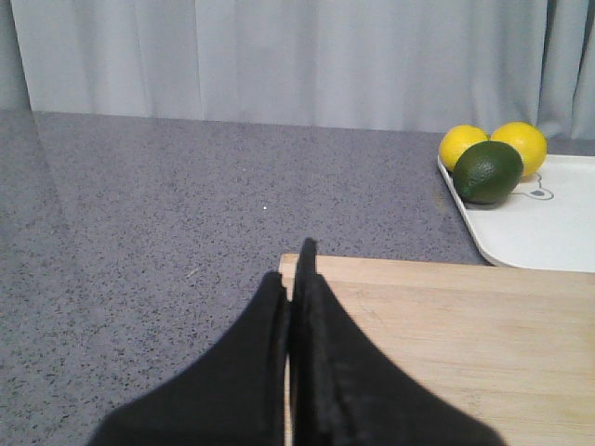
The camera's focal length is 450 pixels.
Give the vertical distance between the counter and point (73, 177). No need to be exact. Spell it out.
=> Zero centimetres
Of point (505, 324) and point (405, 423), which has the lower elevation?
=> Point (505, 324)
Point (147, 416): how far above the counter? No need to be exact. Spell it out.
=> Twenty centimetres
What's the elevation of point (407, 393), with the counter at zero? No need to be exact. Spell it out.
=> Nineteen centimetres
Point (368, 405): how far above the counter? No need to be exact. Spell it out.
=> Nineteen centimetres
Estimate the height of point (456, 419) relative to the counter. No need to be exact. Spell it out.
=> Nineteen centimetres
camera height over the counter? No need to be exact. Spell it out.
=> Twenty-five centimetres
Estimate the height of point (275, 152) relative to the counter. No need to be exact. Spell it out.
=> Zero centimetres
